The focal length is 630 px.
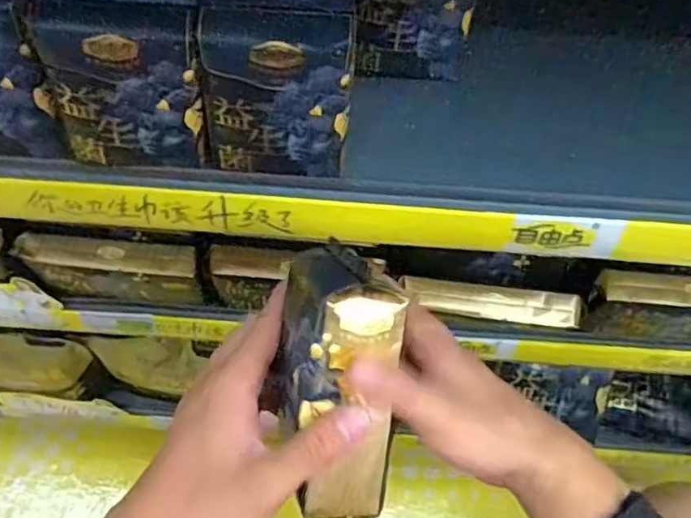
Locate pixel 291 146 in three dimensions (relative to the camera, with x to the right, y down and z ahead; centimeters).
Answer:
(-3.6, -7.3, 40.7)

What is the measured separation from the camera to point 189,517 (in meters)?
0.301

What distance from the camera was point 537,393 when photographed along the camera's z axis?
80.9 centimetres

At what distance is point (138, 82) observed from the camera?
0.362 meters

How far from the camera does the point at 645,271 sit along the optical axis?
0.600m

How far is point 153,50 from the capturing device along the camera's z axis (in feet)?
1.141

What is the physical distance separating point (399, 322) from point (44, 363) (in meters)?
0.580

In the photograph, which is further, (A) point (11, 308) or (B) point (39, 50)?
(A) point (11, 308)

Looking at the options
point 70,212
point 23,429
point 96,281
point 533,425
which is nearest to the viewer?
point 533,425

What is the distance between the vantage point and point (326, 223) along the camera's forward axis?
0.465 meters

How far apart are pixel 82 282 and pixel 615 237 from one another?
474 millimetres

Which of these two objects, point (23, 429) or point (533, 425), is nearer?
point (533, 425)

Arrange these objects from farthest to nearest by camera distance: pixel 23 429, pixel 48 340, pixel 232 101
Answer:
pixel 23 429 → pixel 48 340 → pixel 232 101

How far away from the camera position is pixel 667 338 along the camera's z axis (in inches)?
25.32

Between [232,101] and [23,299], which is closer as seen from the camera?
[232,101]

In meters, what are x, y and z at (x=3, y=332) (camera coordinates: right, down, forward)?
(-0.391, 0.084, 0.700)

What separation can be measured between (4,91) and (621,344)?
0.599 meters

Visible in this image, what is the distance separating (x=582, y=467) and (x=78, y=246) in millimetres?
468

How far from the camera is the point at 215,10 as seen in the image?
34.7 centimetres

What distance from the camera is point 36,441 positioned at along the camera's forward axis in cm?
96.0

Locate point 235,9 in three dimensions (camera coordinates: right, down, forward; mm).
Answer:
(-62, -140, 350)

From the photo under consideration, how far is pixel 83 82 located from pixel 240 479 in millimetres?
242

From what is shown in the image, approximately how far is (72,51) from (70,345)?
18.11 inches
